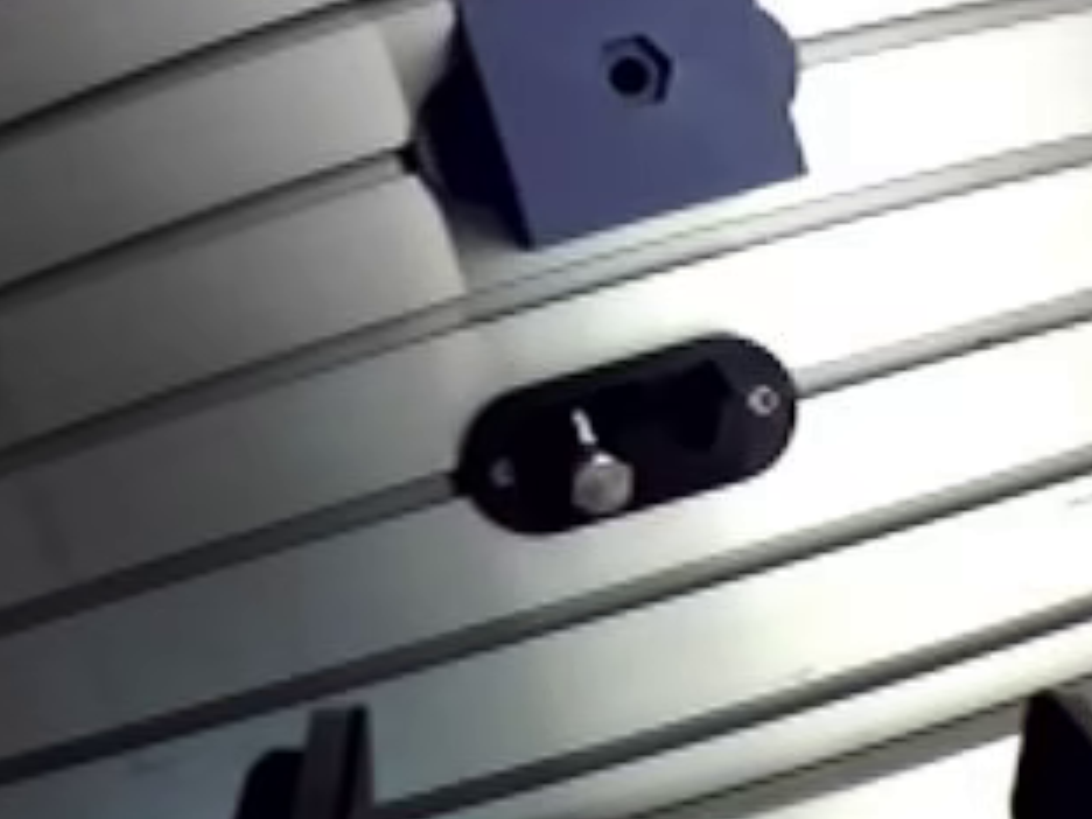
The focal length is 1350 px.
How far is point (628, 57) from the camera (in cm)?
32.6
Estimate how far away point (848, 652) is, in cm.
42.8
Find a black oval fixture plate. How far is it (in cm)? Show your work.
Position in the image: (691, 407)
Opposite edges: (456, 484), (797, 391)
Size in pixels = sqrt((797 - 456)^2 + (484 - 391)^2) = 353 px
Actual size: about 10.8 cm
Distance = focal length * actual size / size in pixels = 1350 * 10.8 / 353 = 41.3 cm
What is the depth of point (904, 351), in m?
0.409
